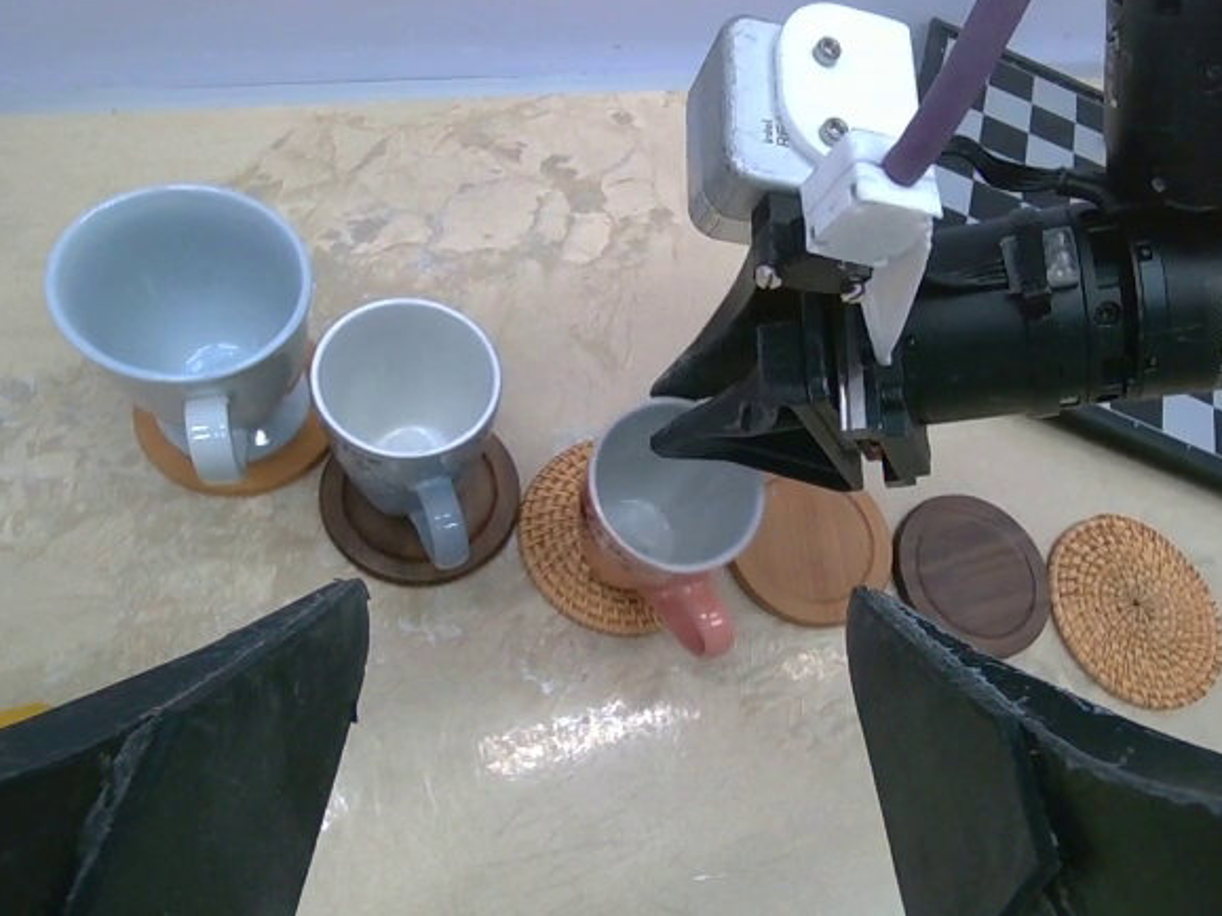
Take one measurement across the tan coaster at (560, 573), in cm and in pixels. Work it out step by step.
Physical size ≈ 8.4 cm
Edges: (542, 469), (605, 632)
Size in the image = √((605 - 542)² + (632 - 469)²) = 175 px
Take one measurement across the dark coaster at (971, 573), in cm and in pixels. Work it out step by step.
Physical size ≈ 9.0 cm
Edges: (904, 524), (1048, 620)
Size in the image = √((1048 - 904)² + (620 - 524)²) = 173 px
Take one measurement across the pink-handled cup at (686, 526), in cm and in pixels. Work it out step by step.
Physical size ≈ 6.3 cm
Edges: (583, 503), (749, 541)
Size in the image = √((749 - 583)² + (541 - 503)²) = 170 px
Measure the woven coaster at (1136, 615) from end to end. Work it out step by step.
Physical size ≈ 10.8 cm
Edges: (1060, 539), (1211, 689)
Size in the image = √((1211 - 1060)² + (689 - 539)²) = 213 px
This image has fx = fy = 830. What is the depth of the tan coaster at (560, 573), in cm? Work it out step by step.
Distance from the camera = focal length × physical size / size in the image = 830 × 8.4 / 175 = 39.8 cm
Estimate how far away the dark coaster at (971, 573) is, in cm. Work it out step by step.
Distance from the camera = focal length × physical size / size in the image = 830 × 9.0 / 173 = 43.2 cm
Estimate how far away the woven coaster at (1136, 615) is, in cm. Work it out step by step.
Distance from the camera = focal length × physical size / size in the image = 830 × 10.8 / 213 = 42.1 cm
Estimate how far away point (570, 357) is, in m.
0.44
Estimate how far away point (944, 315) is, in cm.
22.0
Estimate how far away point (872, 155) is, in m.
0.16
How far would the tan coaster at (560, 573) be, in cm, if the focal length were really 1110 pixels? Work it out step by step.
Distance from the camera = focal length × physical size / size in the image = 1110 × 8.4 / 175 = 53.3 cm
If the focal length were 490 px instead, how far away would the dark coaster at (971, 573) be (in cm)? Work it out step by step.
Distance from the camera = focal length × physical size / size in the image = 490 × 9.0 / 173 = 25.5 cm
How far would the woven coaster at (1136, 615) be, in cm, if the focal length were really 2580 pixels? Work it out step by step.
Distance from the camera = focal length × physical size / size in the image = 2580 × 10.8 / 213 = 130.8 cm
